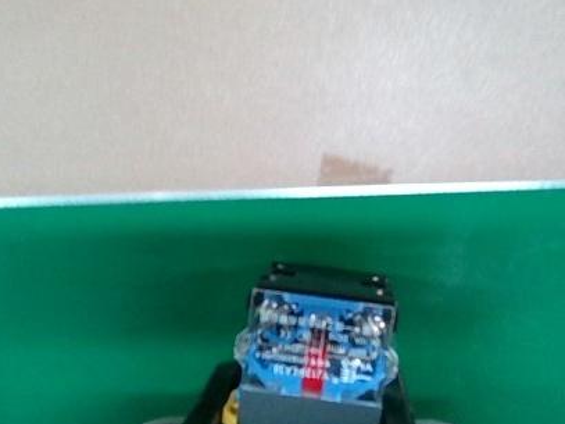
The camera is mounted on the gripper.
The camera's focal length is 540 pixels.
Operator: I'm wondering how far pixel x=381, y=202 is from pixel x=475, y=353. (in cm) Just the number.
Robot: 5.0
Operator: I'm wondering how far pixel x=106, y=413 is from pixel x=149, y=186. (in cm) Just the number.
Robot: 9.7
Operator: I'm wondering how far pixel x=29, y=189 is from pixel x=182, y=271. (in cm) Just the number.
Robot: 11.6
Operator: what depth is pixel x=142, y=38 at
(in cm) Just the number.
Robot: 22.7
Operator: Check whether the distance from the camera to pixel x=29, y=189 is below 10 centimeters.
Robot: Nope
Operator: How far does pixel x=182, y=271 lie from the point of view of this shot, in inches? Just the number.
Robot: 6.1
